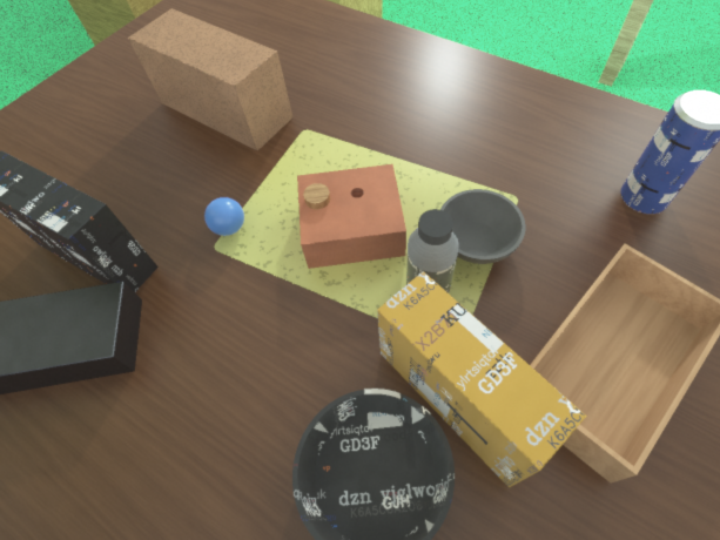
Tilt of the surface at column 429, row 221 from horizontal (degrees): 0
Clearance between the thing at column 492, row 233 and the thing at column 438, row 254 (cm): 0.9
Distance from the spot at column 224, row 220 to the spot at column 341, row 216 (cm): 13.0
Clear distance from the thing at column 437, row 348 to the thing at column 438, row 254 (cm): 2.1
